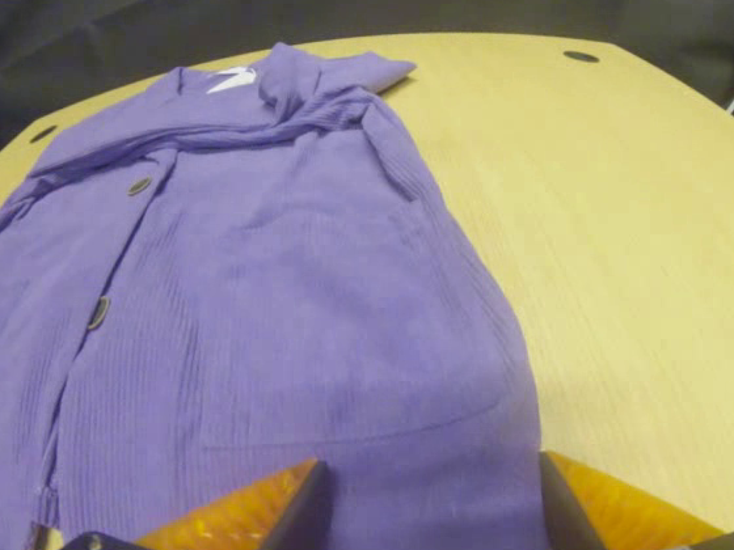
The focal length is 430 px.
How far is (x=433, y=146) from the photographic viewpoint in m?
0.29

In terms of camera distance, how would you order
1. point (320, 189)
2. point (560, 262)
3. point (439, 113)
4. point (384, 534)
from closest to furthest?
point (384, 534) < point (560, 262) < point (320, 189) < point (439, 113)

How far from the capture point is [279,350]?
0.17 m

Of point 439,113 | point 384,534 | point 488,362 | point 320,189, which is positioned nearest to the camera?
point 384,534

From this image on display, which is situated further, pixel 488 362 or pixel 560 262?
pixel 560 262

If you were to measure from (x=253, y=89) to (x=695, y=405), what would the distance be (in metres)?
0.42

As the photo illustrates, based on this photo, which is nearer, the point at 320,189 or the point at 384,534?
the point at 384,534

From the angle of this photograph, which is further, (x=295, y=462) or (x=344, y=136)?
(x=344, y=136)

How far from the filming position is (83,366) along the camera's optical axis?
0.16 m

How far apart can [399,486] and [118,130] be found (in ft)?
1.26

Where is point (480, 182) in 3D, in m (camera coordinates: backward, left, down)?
(-0.249, -0.069, -0.066)

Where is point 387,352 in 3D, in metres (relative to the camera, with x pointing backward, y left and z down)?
(-0.162, -0.008, 0.035)

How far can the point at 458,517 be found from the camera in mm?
115

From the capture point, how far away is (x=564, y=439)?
0.430 feet

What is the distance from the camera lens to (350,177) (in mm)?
253

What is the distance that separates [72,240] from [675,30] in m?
0.88

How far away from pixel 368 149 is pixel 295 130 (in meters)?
0.06

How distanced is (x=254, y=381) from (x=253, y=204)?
0.418 ft

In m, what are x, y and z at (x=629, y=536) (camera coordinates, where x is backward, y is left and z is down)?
(-0.070, -0.064, 0.075)

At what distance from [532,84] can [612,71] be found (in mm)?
168

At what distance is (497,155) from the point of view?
271 mm

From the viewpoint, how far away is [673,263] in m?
0.18

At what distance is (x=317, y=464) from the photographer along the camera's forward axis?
5.01 inches
